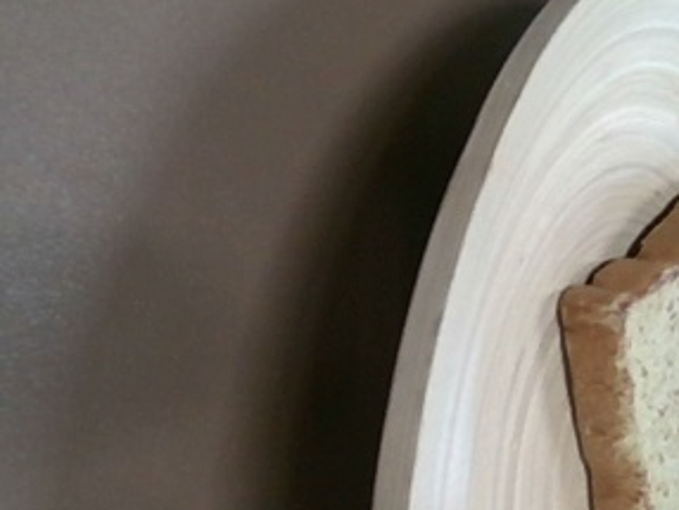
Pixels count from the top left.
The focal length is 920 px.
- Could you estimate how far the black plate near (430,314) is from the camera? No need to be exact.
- I can't tell, because I don't see any black plate.
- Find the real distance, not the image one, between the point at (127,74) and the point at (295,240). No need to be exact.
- Best guess: 5 centimeters.
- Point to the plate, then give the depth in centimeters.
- (608,176), 25 centimeters
